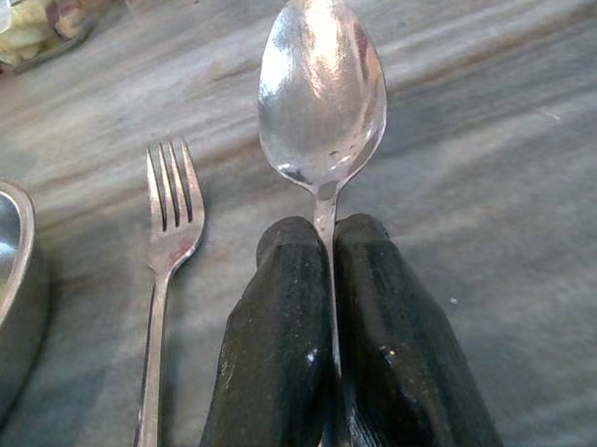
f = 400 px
What depth would a depth sensor at the camera report for the spoon near column 322, row 93? Report lengths in inches. Roughly is fine. Answer: Looks like 4 in.
What distance is there between the point at column 19, row 214 and the spoon near column 322, row 93? Report lengths in inches. Roughly is fine. Answer: Best guess: 4 in.
Estimate how far from the lens the point at column 249, row 162 is. Report lengths in inches. Roughly is fine. Answer: Around 6 in.
As seen in the photo, which lies farther from the camera: the point at column 98, row 148 or the point at column 19, row 214? Answer: That would be the point at column 98, row 148.
Which lies at a shorter distance from the camera: the point at column 215, row 182 or the point at column 279, row 18? Answer: The nearer one is the point at column 279, row 18.
What's the z-distance of the point at column 156, row 38 from the camera? Report lengths in inches. Roughly is fine. Answer: It's about 12 in away.
